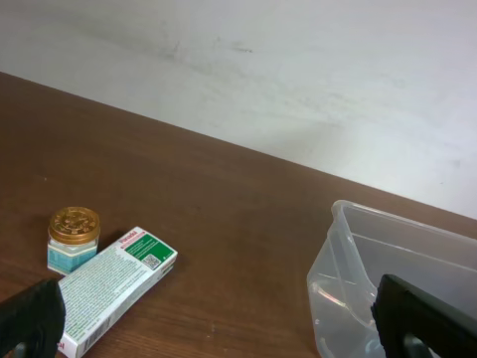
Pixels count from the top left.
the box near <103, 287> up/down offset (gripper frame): 0.11 m down
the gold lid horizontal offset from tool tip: 0.12 m left
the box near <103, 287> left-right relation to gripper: left
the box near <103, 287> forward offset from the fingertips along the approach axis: 0.12 m
